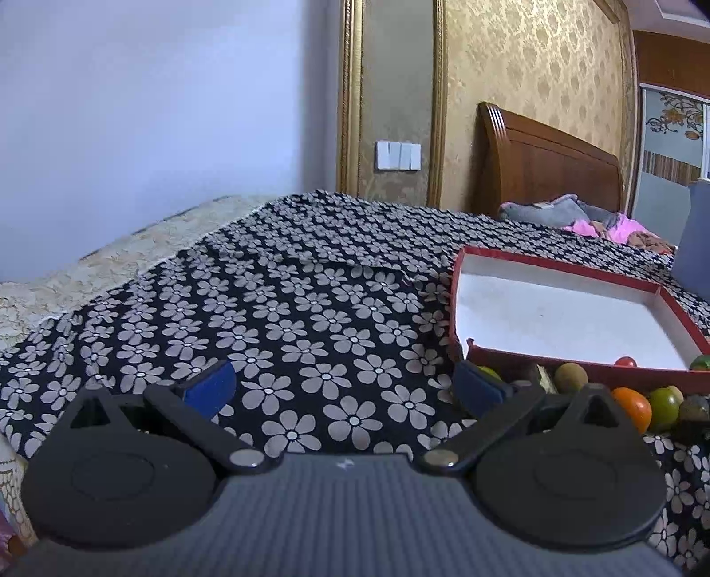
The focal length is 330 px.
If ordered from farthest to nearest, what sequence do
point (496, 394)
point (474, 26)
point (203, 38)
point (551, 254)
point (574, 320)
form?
1. point (474, 26)
2. point (203, 38)
3. point (551, 254)
4. point (574, 320)
5. point (496, 394)

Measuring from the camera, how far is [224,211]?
660mm

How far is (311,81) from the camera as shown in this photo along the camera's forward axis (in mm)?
878

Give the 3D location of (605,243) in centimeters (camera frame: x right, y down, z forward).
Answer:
(57.7, -8.6, 55.7)

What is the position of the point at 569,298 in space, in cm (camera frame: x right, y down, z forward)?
(27.3, 2.0, 33.2)

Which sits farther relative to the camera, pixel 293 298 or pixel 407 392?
pixel 293 298

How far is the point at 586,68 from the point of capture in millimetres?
1356

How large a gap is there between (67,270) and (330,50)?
2.965ft

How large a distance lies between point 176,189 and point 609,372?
3.047 ft

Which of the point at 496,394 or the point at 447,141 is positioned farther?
the point at 447,141

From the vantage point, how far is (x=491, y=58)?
1.06 meters

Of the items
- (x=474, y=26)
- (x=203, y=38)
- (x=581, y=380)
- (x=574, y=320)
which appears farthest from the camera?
(x=474, y=26)

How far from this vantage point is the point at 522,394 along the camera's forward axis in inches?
3.09

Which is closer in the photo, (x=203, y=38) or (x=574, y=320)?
(x=574, y=320)

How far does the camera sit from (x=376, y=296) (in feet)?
1.11

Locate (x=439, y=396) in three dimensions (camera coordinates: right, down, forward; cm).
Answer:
(6.4, 7.6, 20.7)

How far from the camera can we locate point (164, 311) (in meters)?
0.29

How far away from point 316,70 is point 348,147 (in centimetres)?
27.7

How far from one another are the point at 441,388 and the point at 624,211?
2.90 metres

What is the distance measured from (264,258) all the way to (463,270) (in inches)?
9.70

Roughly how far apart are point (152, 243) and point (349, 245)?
12.80 inches

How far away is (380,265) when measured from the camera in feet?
1.36

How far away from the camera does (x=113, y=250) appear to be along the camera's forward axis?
0.46m
